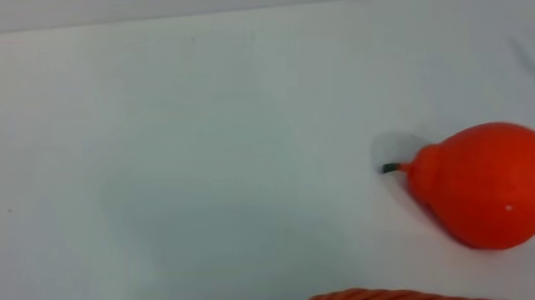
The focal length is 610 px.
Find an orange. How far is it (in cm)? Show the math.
Pixel: (479, 184)
Edge pixels: (458, 132), (458, 240)
Apparent span = 240 - 132 = 108 px
Real span ≈ 6.8 cm
Depth = focal length · real span / apparent span = 610 · 6.8 / 108 = 38.4 cm
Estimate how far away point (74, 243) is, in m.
0.307
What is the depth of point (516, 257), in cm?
40.5
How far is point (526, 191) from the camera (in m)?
0.353
